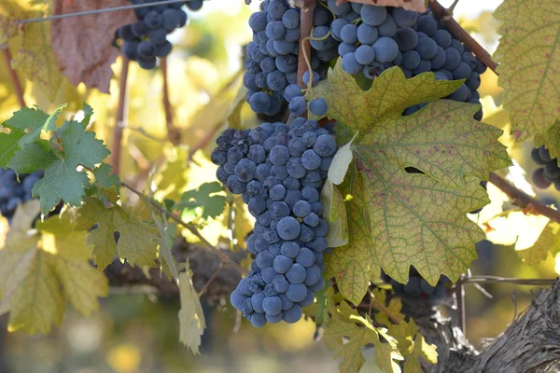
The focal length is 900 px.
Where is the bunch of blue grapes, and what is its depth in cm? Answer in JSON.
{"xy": [278, 213], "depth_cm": 69.5}
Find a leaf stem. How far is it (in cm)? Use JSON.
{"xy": [189, 228], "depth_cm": 83.8}
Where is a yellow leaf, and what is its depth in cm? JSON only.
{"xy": [190, 313], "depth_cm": 77.8}
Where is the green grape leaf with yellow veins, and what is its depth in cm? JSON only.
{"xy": [399, 194], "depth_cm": 70.5}
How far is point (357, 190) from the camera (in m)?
0.724
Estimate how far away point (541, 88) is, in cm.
64.3
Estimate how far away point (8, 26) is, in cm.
96.1
